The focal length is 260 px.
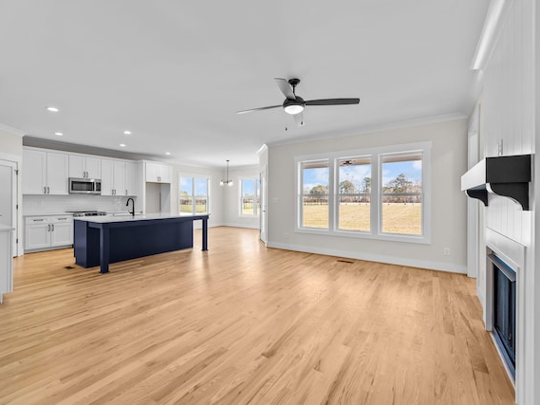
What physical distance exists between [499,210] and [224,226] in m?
10.2

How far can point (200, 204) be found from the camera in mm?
10590

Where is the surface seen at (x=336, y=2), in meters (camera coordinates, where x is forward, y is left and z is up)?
(1.95, -0.48, 1.46)

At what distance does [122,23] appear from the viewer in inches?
82.6

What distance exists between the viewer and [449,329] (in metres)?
2.56

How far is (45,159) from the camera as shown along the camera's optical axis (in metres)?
5.93

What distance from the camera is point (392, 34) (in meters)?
2.35

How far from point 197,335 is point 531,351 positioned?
2.21 m

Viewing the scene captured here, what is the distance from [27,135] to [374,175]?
24.6ft

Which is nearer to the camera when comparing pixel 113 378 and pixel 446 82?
pixel 113 378

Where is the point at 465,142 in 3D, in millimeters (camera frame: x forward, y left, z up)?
(4452, -3194, 979)

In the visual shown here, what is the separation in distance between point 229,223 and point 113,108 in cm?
786

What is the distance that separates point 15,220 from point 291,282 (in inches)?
229

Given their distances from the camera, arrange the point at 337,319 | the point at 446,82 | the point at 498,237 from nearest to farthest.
the point at 498,237 → the point at 337,319 → the point at 446,82

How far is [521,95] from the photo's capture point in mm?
1517

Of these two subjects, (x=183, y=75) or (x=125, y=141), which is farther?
(x=125, y=141)

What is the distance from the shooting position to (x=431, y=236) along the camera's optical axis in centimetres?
471

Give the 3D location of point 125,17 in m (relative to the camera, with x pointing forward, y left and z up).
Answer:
(2.03, 1.14, 1.46)

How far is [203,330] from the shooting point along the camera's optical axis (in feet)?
7.95

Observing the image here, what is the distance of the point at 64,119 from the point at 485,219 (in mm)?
6353

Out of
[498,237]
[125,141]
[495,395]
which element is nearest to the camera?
[495,395]

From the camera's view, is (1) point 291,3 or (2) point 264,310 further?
(2) point 264,310

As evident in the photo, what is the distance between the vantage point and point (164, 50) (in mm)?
2510
